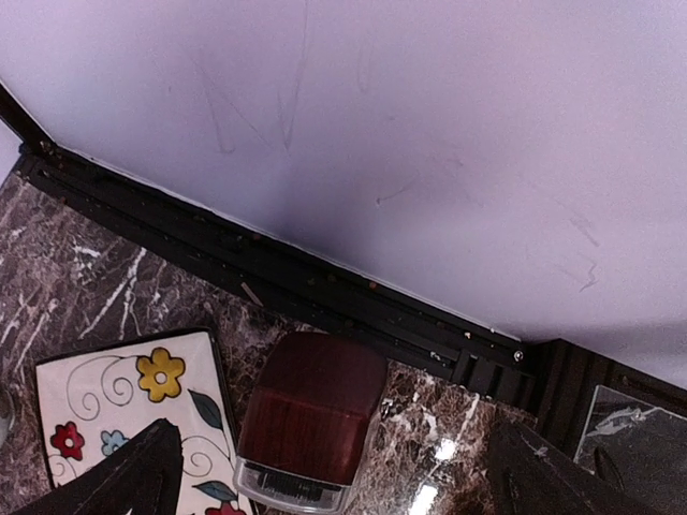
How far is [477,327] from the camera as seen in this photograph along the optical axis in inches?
13.68

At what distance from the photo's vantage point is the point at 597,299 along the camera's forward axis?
210mm

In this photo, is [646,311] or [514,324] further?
[514,324]

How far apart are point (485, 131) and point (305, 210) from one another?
177 mm

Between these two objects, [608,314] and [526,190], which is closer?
[526,190]

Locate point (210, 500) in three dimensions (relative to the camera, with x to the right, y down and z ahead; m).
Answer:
(-0.103, 0.202, 0.251)

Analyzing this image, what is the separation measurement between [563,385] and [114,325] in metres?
0.434

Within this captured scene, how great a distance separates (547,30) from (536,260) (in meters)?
0.154

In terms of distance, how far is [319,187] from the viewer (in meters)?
0.248

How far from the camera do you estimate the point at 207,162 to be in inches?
11.29

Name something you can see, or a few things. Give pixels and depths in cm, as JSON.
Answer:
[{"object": "metronome", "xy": [311, 413], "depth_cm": 10.6}, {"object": "floral plate", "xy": [118, 386], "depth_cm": 28.1}]

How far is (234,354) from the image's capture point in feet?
0.995

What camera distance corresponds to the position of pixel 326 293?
1.154 feet

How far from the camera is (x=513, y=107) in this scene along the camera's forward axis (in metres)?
0.122

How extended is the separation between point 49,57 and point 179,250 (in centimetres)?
23.0

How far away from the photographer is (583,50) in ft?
0.281

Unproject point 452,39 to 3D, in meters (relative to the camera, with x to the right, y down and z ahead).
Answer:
(0.042, -0.077, 0.108)

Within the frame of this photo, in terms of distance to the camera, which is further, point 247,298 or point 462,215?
point 247,298
